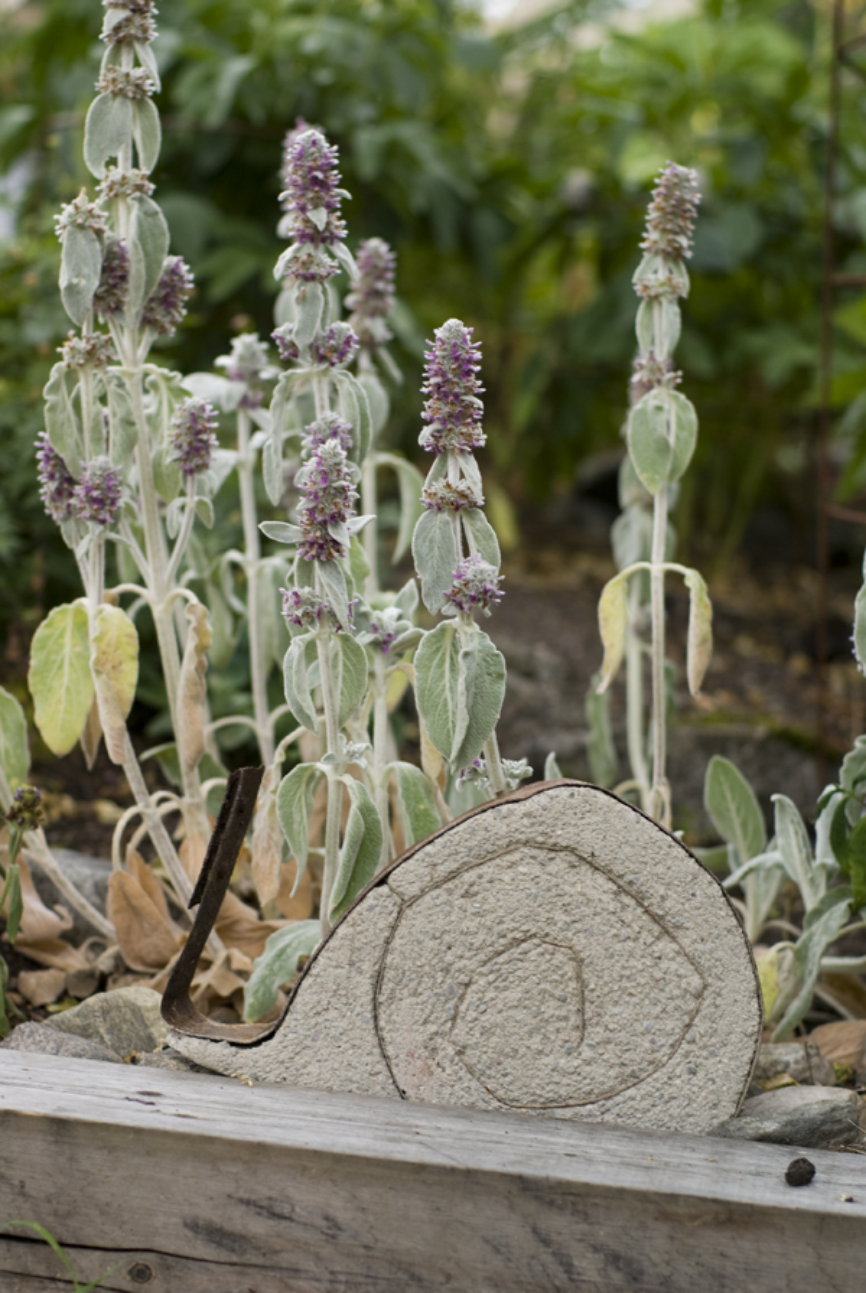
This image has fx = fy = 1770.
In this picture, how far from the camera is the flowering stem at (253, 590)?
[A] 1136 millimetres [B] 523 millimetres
[A]

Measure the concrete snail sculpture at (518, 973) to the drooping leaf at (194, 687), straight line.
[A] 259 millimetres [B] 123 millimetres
[A]

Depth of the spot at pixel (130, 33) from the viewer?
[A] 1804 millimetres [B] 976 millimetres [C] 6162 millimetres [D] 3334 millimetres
[B]

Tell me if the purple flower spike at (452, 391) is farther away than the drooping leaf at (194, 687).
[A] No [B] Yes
[A]

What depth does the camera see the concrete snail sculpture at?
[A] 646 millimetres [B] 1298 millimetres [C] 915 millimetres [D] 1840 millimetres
[C]

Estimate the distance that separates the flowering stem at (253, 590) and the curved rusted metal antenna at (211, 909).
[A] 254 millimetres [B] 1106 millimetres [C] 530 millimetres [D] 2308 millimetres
[A]

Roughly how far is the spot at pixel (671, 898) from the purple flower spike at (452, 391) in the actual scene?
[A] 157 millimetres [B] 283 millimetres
[B]

